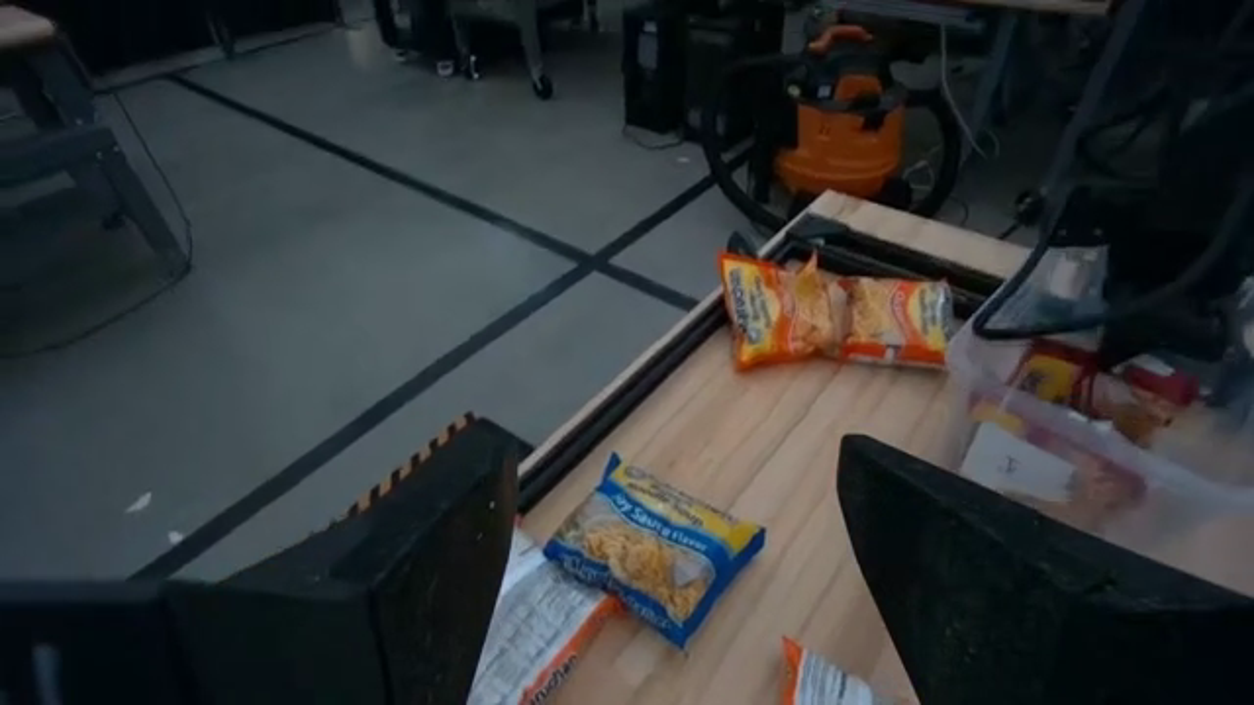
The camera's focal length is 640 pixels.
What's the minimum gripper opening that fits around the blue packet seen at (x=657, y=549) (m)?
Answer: 0.12
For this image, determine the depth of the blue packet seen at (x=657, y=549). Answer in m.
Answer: 0.44
